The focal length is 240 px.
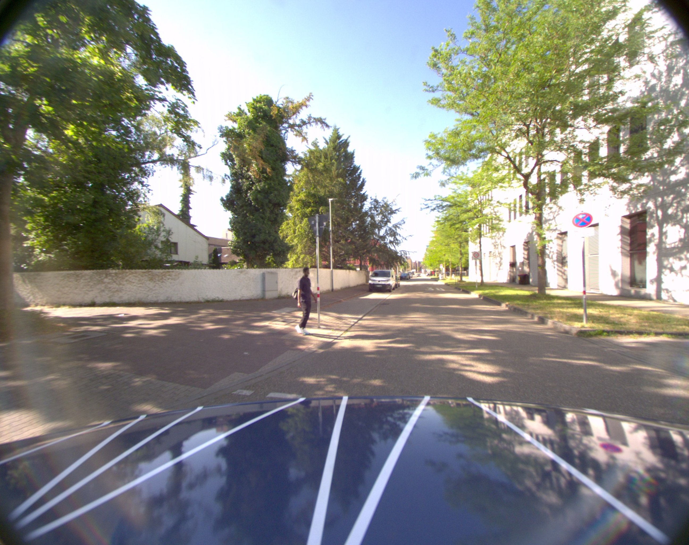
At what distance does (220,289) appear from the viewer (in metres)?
12.0

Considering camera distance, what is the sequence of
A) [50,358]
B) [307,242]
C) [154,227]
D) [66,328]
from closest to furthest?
[50,358] → [66,328] → [307,242] → [154,227]

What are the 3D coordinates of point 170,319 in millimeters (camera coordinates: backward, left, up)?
(-8304, 6007, -1502)

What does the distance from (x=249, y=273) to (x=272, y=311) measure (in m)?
3.70

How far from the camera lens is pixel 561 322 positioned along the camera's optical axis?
744 cm

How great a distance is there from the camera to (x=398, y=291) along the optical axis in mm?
22548

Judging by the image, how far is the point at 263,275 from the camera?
13.0 m

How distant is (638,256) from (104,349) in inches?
860

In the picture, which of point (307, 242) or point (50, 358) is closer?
point (50, 358)

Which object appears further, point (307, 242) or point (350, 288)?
point (350, 288)

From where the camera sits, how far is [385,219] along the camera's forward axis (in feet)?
94.6

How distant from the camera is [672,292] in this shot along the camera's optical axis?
10128mm

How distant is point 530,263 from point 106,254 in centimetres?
3220

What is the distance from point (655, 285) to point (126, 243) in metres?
23.6

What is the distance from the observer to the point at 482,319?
8742 millimetres

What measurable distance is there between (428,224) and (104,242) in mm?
51726

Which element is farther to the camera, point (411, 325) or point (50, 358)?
point (411, 325)

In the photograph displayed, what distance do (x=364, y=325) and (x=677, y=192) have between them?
45.9 ft

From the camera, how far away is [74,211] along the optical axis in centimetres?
1057

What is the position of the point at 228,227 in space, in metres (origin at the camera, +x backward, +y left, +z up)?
(-13.63, 6.61, 2.70)

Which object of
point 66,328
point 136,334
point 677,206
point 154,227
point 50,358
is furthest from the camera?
point 154,227

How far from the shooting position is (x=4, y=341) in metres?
5.55

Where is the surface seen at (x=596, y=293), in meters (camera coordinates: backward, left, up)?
(-14.97, -15.53, -1.14)
